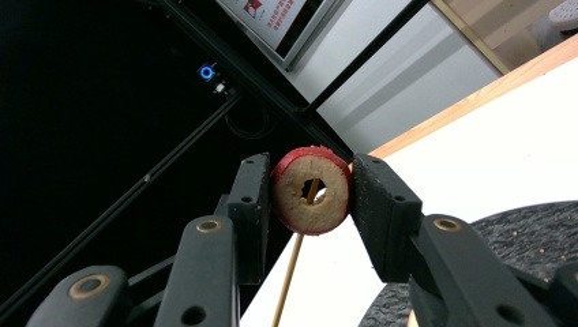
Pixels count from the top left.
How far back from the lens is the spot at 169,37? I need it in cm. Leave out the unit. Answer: 149
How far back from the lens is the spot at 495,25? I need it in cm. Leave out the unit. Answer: 117
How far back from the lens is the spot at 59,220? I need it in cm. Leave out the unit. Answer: 106
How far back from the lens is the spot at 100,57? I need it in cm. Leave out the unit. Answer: 129
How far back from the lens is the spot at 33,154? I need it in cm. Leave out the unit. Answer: 108
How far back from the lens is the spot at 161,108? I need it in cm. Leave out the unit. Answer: 136
